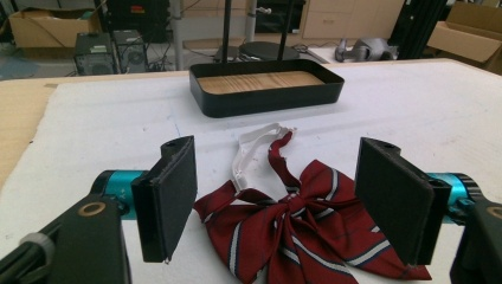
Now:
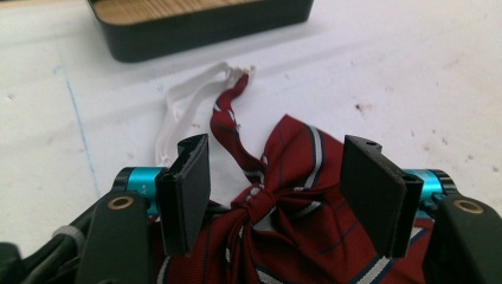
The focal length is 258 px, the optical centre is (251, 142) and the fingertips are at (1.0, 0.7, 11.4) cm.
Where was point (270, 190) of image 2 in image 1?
[303, 197]
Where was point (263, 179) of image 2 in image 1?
[298, 191]
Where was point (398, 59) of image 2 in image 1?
[405, 135]
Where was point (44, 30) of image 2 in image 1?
[161, 93]
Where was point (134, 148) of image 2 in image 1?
[216, 167]
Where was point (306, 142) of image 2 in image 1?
[327, 176]
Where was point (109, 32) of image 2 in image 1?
[204, 97]
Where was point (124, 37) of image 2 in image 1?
[215, 101]
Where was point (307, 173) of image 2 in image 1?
[326, 192]
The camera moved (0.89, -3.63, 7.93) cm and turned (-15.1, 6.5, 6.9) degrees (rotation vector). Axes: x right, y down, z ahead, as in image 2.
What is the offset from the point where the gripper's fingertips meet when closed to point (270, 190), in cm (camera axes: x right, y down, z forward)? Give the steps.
Same point in image 1: (303, 197)
Lens distortion: small
Without the rotation = (303, 197) rotated by (15.1, -6.5, -6.9) degrees = (274, 123)
Shift in y = 123 - 190 = -67 px
Pixels from centre = 123 - 142 = -19 px
Depth = (focal length * move down - pixels from centre * move ahead) / shift = (258 * (-3.63) - (-19) * 7.93) / (-67) = (-936.54 - (-150.67)) / (-67) = -785.87 / (-67) = 11.7 cm
Right of the camera = (x - centre x) * depth / focal length = (270 - 251) * 11.7 / 258 = 0.9 cm
Down from the camera = (y - centre y) * depth / focal length = (190 - 142) * 11.7 / 258 = 2.2 cm
From the fingertips = (right, down, depth) - fingertips = (0.9, 2.2, 11.7) - (1.0, 0.7, 11.4) = (-0.1, 1.5, 0.3) cm
Between the fingers? maybe
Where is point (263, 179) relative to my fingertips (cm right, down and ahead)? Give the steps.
Same point in image 1: (298, 191)
Lens distortion: small
Without the rotation = (298, 191) rotated by (15.1, -6.5, -6.9) degrees = (269, 118)
Shift in y = 118 - 179 = -61 px
Pixels from centre = 118 - 142 = -24 px
Depth = (focal length * move down - pixels from centre * move ahead) / shift = (258 * (-3.63) - (-24) * 7.93) / (-61) = (-936.54 - (-190.32)) / (-61) = -746.22 / (-61) = 12.2 cm
Right of the camera = (x - centre x) * depth / focal length = (263 - 251) * 12.2 / 258 = 0.6 cm
Down from the camera = (y - centre y) * depth / focal length = (179 - 142) * 12.2 / 258 = 1.7 cm
From the fingertips = (right, down, depth) - fingertips = (0.6, 1.7, 12.2) - (1.0, 0.7, 11.4) = (-0.4, 1.0, 0.8) cm
Between the fingers? maybe
